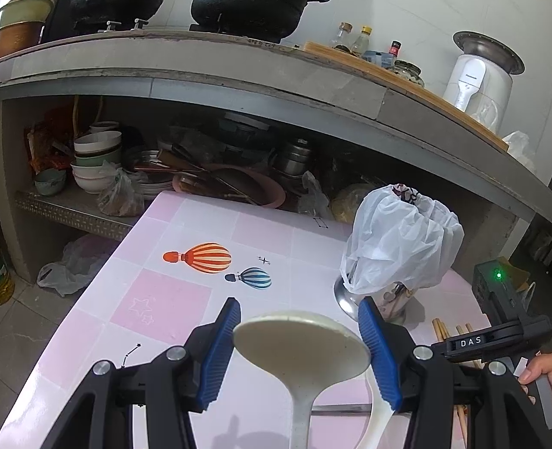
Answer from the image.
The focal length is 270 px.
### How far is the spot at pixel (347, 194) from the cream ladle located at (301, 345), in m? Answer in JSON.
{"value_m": 0.578}

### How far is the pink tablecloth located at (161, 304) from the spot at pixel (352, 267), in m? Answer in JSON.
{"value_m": 0.237}

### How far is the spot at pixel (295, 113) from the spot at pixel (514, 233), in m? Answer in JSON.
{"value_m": 1.540}

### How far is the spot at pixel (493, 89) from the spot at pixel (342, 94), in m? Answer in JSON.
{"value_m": 0.640}

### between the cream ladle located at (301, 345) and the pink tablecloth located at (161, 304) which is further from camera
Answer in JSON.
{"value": "pink tablecloth"}

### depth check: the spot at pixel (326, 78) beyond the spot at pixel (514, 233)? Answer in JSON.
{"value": false}

